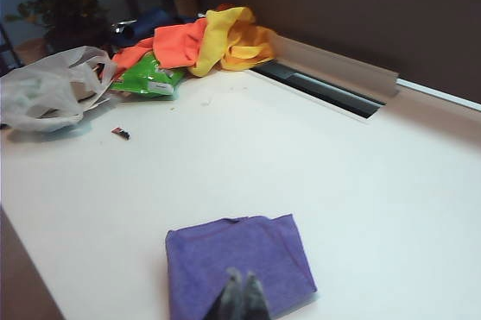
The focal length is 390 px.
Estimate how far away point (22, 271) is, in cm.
55.9
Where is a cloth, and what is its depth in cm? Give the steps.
Location: (262, 246)
Edges: (169, 284), (305, 255)
Size in pixels = √((305 − 169)² + (284 − 255)²) = 139 px
Physical size ≈ 17.3 cm
Depth = focal length × physical size ÷ size in pixels = 390 × 17.3 ÷ 139 = 48.5 cm
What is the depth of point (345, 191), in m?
0.612
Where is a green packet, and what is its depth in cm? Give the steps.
Location: (148, 80)
Edges: (130, 69), (172, 92)
Size in pixels = √((172 − 130)² + (92 − 69)²) = 48 px
Physical size ≈ 11.0 cm
Depth = focal length × physical size ÷ size in pixels = 390 × 11.0 ÷ 48 = 89.4 cm
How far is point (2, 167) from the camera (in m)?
0.751
